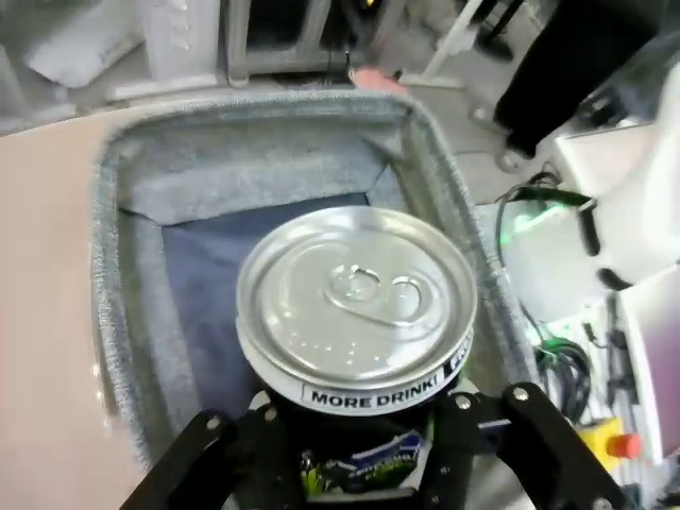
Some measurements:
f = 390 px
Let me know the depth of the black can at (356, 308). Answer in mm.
about 99 mm
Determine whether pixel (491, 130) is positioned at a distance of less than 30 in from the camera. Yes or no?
no
